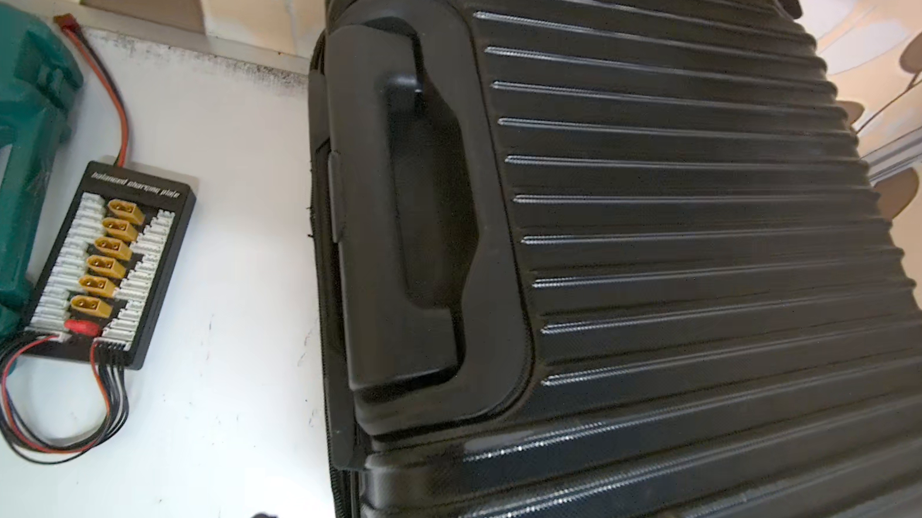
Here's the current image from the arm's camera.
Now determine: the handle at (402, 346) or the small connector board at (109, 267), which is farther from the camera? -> small connector board
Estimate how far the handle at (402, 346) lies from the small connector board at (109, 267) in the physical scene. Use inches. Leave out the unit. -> 10.5
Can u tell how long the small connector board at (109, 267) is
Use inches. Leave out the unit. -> 5.4
